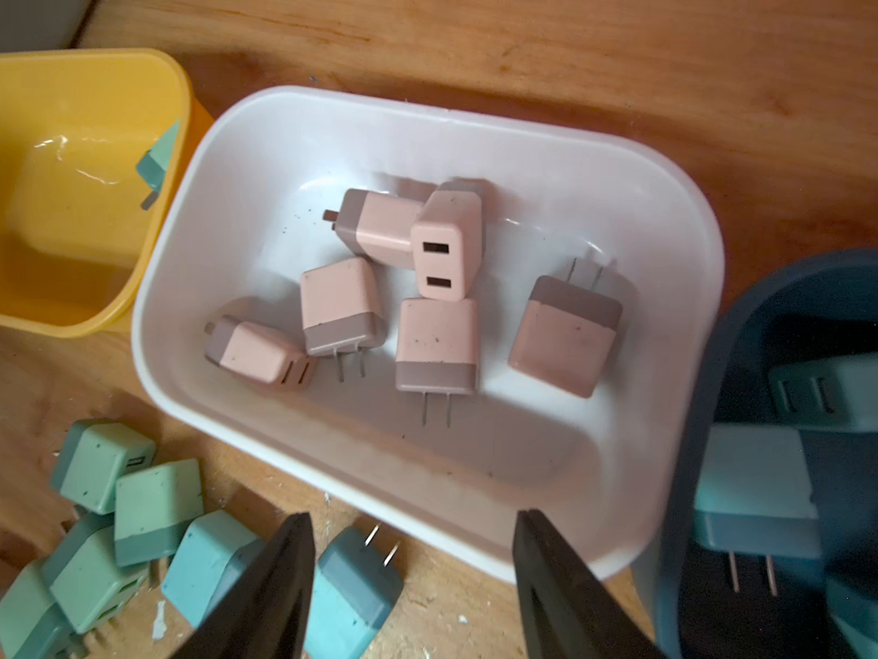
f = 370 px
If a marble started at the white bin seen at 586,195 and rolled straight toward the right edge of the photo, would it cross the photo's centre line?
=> no
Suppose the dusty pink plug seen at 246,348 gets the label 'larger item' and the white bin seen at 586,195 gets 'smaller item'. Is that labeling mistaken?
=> yes
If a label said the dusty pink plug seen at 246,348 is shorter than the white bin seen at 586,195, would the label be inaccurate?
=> no
